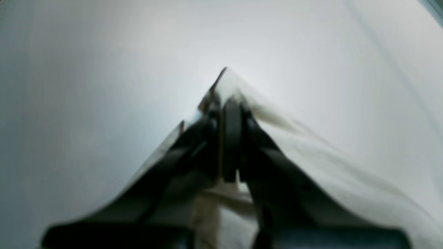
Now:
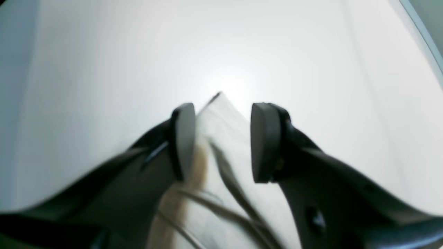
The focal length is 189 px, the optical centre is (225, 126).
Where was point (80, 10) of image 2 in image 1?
[12, 21]
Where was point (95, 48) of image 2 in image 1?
[30, 57]
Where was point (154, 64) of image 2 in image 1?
[103, 62]
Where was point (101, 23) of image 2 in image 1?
[36, 29]
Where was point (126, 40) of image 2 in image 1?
[66, 42]
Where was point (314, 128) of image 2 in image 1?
[320, 102]
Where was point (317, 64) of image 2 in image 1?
[308, 29]
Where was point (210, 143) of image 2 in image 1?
hidden
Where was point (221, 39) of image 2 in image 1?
[183, 21]
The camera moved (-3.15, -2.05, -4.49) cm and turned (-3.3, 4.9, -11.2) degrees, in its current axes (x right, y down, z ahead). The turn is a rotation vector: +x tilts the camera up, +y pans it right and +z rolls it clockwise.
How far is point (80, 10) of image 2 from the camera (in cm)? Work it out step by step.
In image 1: (12, 21)
Lens distortion: too large to triangulate
Depth by eye ≈ 17.5 cm
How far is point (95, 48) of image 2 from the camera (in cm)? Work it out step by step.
In image 1: (30, 57)
Lens distortion: too large to triangulate
Depth by eye ≈ 17.3 cm
